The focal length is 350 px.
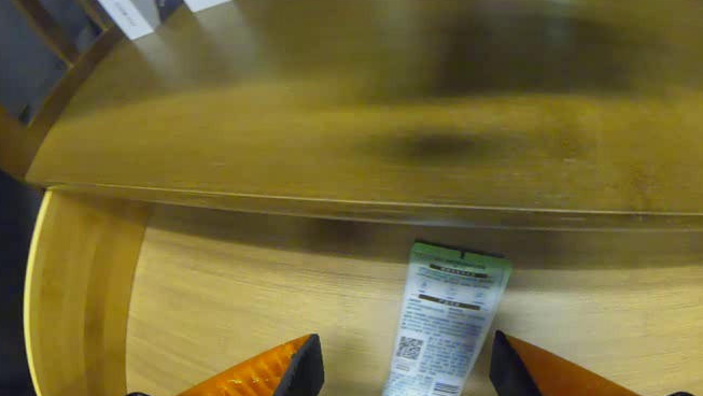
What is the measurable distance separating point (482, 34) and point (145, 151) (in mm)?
144

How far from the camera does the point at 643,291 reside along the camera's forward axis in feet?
0.476

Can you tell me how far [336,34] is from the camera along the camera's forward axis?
0.129 metres

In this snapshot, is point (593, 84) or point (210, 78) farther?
point (210, 78)

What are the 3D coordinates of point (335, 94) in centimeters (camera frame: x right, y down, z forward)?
(-0.6, -3.9, 11.2)

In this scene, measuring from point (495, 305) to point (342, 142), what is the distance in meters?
0.130

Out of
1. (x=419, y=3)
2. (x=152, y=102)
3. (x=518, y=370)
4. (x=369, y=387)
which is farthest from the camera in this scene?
(x=369, y=387)

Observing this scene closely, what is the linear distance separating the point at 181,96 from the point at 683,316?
303 mm

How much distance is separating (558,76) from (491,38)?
0.100 ft

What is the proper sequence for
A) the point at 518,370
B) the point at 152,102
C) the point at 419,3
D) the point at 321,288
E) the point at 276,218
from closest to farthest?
the point at 518,370 → the point at 419,3 → the point at 152,102 → the point at 321,288 → the point at 276,218

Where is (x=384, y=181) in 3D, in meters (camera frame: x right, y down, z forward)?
(0.009, -0.005, 0.093)

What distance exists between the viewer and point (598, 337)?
0.144 meters

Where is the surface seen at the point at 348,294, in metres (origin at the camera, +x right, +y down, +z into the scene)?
(-0.003, 0.065, 0.201)

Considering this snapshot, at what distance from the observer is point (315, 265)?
0.710ft

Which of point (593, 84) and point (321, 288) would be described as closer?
point (593, 84)

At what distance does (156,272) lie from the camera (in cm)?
25.4

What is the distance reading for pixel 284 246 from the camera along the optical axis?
22.9cm

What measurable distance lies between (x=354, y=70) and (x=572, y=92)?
2.85 inches

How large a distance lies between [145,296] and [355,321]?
0.185 metres

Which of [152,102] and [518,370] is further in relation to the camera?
[152,102]

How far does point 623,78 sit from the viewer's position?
84 mm

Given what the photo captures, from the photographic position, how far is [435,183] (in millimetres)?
88

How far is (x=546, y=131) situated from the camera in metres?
0.084
